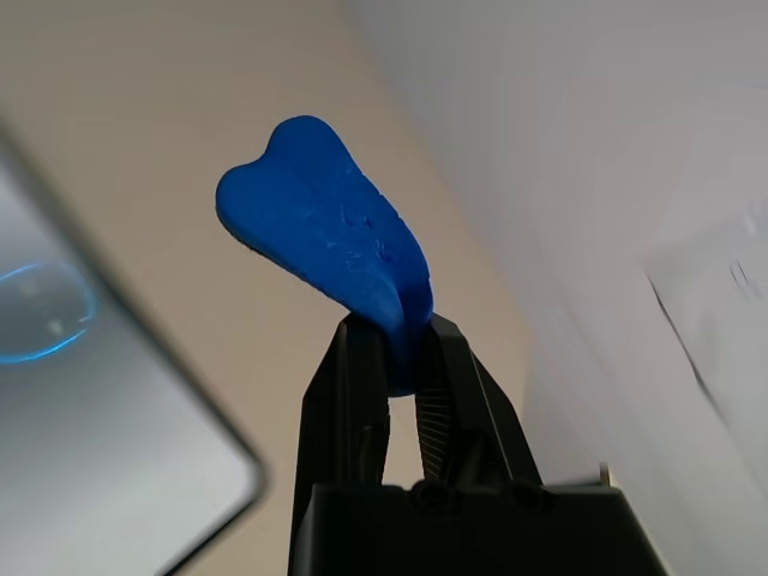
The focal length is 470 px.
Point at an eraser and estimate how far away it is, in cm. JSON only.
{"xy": [330, 234], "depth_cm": 11.6}
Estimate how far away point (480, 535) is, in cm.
6.2
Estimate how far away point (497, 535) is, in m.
0.062
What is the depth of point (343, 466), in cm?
7.7
